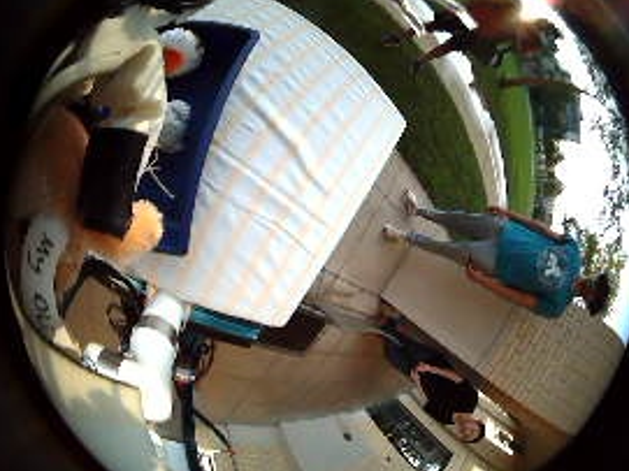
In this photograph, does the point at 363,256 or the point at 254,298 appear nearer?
the point at 254,298

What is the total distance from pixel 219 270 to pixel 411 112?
1814 mm

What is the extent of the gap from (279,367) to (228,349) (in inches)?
23.28

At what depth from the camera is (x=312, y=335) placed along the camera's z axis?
0.89m

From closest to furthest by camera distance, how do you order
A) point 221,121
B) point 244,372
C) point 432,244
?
point 221,121 < point 432,244 < point 244,372

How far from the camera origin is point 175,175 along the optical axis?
10.22 inches

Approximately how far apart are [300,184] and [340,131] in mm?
162

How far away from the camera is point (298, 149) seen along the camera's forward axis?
0.34 meters

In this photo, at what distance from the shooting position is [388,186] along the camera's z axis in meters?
1.40

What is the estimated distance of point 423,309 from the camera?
1.32m

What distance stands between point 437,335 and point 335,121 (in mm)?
1636

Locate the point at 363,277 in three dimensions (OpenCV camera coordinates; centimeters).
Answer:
(44.9, 39.2, 156.6)

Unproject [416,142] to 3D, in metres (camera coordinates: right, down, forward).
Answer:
(0.938, -0.850, 1.318)

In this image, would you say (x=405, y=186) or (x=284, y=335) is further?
(x=405, y=186)

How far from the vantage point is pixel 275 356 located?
1.44 m

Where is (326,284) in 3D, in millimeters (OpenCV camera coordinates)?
(94, 406, 1422)

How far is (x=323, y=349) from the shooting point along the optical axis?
64.81 inches

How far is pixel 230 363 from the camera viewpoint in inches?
50.60

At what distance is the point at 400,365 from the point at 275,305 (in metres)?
1.67

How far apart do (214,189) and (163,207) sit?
10.9cm

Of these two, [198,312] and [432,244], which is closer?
[198,312]

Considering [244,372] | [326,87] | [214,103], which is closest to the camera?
[214,103]

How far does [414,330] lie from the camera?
1424mm
